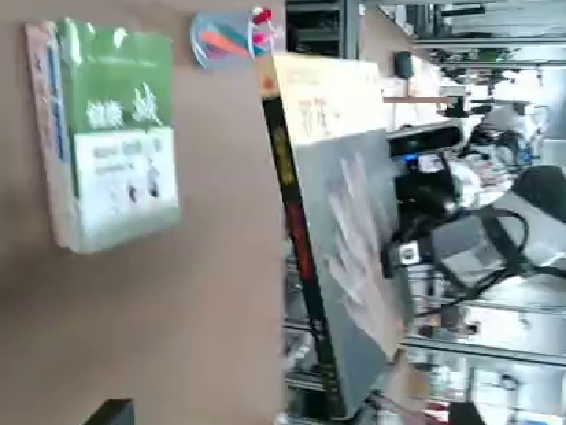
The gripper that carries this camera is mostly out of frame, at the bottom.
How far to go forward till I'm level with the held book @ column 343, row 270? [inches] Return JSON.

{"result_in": 8.8}

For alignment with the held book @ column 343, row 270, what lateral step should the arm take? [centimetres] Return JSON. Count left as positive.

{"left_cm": -1.9}

